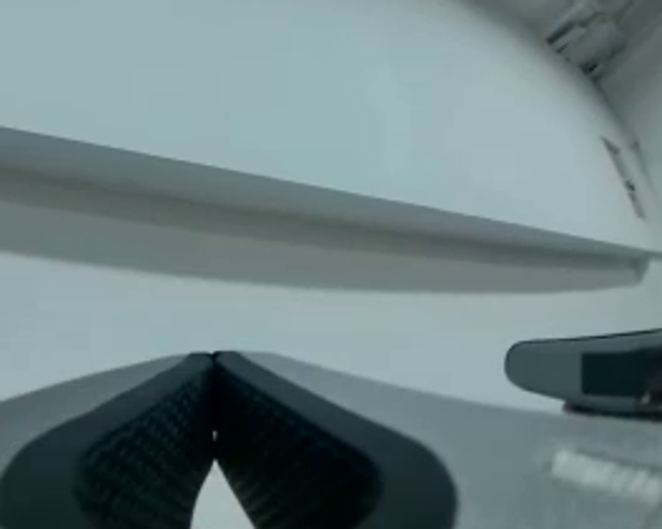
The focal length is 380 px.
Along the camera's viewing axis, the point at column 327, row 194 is 73.8 centimeters out.
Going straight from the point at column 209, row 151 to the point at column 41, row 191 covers 32.1 centimeters.
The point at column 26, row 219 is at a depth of 50.3 centimeters.
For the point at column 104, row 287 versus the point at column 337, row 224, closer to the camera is the point at column 104, row 287.
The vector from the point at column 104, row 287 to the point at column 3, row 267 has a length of 17.5 centimeters.
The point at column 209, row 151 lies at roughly 58.1 centimeters from the camera.
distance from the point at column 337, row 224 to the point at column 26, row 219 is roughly 65.5 centimeters
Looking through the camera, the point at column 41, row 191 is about 52.6 centimeters away.
